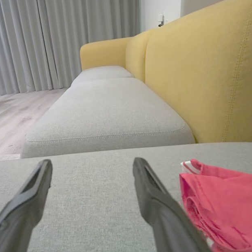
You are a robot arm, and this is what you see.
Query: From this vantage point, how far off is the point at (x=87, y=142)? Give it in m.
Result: roughly 0.598 meters
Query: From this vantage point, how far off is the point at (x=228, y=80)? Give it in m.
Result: roughly 0.550 meters
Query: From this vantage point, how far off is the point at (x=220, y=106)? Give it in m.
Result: roughly 0.580 meters
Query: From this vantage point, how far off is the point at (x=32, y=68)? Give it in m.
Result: roughly 3.395 meters
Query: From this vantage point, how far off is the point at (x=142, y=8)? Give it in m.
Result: roughly 3.094 meters
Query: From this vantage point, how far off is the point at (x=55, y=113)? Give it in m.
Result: roughly 0.760 meters
